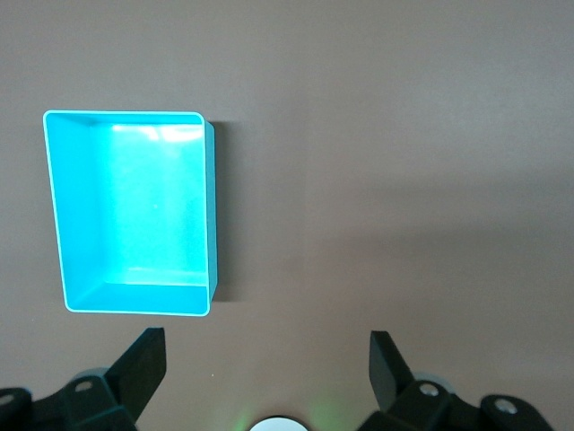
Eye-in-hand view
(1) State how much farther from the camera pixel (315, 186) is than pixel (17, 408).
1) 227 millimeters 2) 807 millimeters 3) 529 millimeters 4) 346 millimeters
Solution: 3)
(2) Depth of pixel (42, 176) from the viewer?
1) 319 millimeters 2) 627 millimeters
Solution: 2)
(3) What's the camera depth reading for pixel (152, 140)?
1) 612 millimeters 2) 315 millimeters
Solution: 1)
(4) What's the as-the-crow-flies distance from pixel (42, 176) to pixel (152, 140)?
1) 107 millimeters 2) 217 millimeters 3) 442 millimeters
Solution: 2)
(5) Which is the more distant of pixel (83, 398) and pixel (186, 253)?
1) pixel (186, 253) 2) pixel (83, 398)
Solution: 1)
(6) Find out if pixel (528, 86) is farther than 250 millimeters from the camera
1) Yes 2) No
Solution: 1)
